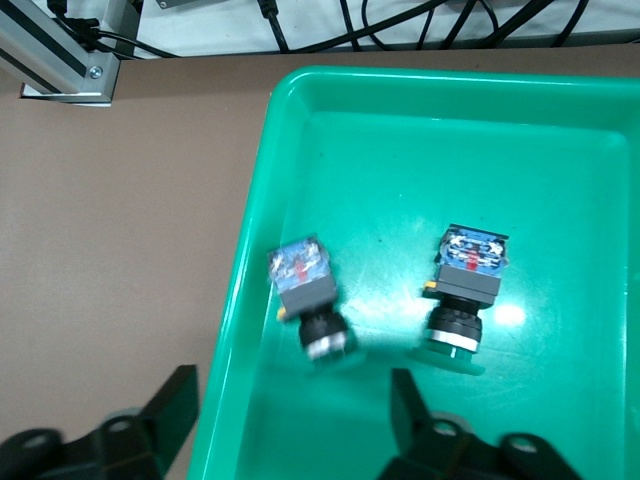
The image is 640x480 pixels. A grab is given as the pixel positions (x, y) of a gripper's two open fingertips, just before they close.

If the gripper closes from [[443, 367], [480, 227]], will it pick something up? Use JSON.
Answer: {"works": true}

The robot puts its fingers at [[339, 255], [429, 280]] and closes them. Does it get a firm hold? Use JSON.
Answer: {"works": false, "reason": "finger_hits_object"}

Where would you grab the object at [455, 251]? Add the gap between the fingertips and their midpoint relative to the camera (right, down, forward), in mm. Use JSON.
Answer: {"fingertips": [[409, 276], [505, 309]], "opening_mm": 58, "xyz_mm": [81, 31, 233]}

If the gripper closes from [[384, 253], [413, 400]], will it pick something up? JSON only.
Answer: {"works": false, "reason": "misses"}

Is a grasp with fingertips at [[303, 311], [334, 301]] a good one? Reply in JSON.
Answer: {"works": false, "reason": "too_narrow"}

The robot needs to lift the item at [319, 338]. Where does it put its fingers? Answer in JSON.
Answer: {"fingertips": [[275, 315], [358, 285]]}

